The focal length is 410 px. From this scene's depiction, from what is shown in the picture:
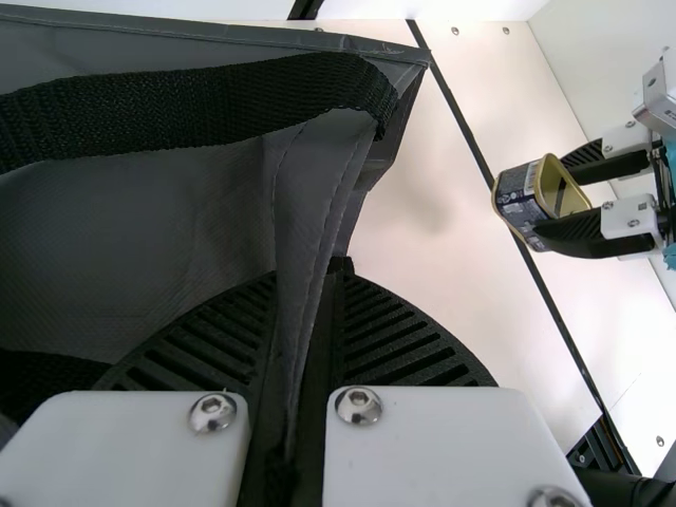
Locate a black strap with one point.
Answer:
(191,111)

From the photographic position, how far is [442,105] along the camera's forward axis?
1.826 ft

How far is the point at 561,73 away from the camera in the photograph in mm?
723

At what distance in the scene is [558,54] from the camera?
2.356ft

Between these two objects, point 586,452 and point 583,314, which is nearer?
point 586,452

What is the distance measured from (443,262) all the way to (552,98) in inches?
17.17

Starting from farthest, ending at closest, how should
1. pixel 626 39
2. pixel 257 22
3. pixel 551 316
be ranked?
pixel 626 39 > pixel 551 316 > pixel 257 22

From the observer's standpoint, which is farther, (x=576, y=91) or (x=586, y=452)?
(x=576, y=91)

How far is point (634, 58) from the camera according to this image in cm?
63.0

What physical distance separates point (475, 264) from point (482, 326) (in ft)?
0.245

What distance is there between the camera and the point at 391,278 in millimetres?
432

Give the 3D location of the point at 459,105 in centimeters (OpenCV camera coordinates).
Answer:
(17.1, -19.9, 57.5)

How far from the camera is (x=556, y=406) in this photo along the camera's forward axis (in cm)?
49.1

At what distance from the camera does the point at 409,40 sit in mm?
564

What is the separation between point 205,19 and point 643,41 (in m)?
0.631

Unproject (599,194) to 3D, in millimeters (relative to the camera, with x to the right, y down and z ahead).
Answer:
(438, -87, 685)

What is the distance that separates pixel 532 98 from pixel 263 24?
45.8 cm

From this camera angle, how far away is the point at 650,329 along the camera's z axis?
64.1 cm
